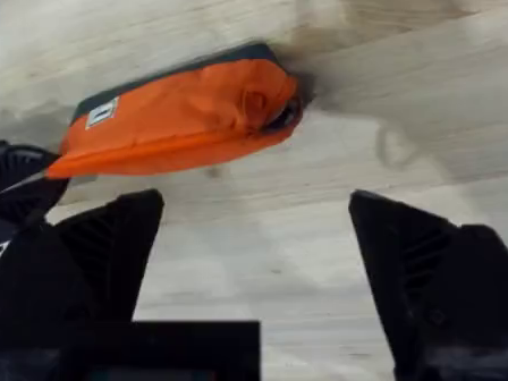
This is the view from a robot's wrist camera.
The span of the bag located at (179, 116) along its longest direction is 8.4 in.
The bag located at (179, 116) has a width of 3.3 in.
Measured from the camera, the bag located at (179, 116) is 12.0 in away.
